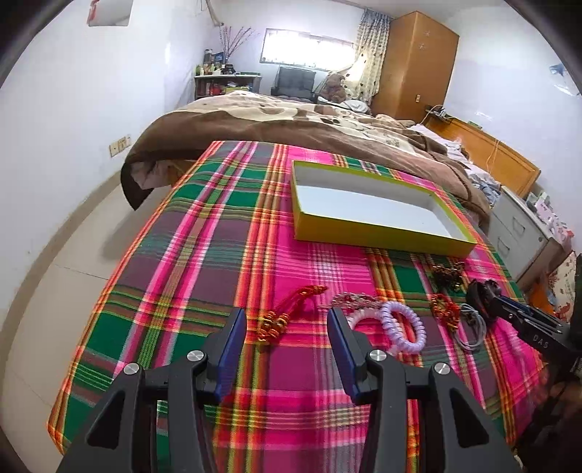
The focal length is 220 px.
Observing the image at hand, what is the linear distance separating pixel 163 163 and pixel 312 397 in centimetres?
90.8

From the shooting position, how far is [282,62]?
2.081 m

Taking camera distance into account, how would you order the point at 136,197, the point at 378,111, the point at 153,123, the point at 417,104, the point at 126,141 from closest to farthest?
the point at 153,123, the point at 136,197, the point at 126,141, the point at 417,104, the point at 378,111

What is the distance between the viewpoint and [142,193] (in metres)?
0.805

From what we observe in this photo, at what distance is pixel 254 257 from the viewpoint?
0.684ft

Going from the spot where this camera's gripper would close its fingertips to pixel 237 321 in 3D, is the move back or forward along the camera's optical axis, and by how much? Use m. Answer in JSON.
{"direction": "back", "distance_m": 0.028}

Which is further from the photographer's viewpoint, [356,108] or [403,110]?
[356,108]

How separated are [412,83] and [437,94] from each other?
1.080 ft

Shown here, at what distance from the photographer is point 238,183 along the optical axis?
1.006ft

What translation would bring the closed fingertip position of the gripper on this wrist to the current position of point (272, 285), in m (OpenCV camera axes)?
(-0.013, -0.009, 0.060)

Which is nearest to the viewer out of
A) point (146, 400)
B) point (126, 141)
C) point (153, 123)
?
point (146, 400)

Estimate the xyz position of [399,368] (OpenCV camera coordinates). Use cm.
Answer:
(4.1, 4.1, 6.7)

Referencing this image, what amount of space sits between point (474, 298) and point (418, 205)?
0.222 metres

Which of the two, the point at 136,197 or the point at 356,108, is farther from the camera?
the point at 356,108

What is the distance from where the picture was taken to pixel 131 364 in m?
0.062

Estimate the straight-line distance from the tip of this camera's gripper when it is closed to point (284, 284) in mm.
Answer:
63

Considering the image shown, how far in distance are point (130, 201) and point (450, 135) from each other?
8.179 ft

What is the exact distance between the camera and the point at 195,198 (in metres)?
0.262

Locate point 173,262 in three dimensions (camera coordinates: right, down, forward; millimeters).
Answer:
(-106, 8, 186)

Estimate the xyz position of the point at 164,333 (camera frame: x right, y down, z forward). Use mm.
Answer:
(-91, 58, 139)

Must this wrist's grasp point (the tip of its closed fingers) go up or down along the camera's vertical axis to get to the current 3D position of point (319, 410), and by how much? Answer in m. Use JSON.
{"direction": "down", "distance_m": 0.068}

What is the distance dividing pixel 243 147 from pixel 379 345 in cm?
41.8

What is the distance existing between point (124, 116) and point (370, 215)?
175.9cm

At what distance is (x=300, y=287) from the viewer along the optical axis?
19.3 cm

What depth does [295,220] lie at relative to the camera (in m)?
0.237

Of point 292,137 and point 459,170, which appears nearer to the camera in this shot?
point 292,137

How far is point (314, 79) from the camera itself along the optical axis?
2.134 m
